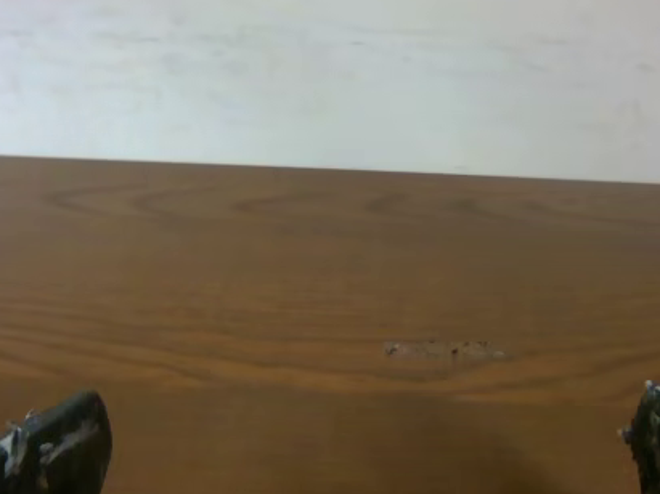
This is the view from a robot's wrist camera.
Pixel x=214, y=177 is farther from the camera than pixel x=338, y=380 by 27cm.
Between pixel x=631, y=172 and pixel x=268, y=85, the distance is 42cm.
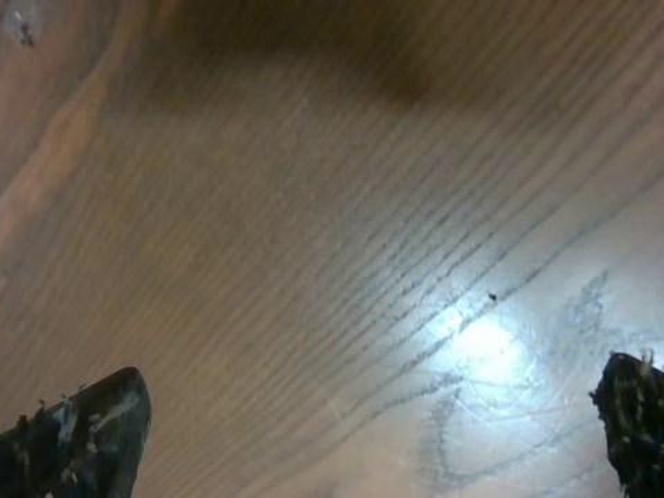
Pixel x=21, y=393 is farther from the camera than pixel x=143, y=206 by 5cm.
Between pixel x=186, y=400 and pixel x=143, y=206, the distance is 10cm.
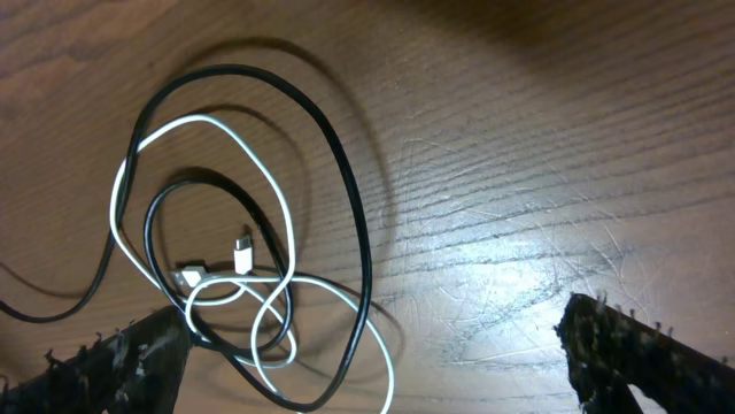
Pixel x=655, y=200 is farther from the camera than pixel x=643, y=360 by 8cm.
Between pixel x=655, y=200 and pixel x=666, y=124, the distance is 3cm.
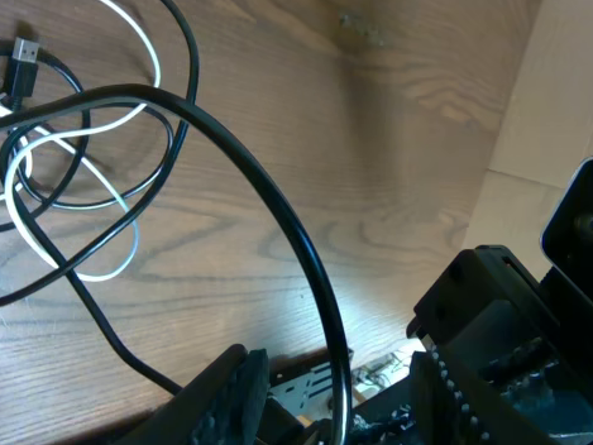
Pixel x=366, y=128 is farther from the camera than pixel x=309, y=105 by 8cm.
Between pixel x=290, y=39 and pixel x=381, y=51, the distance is 14cm.
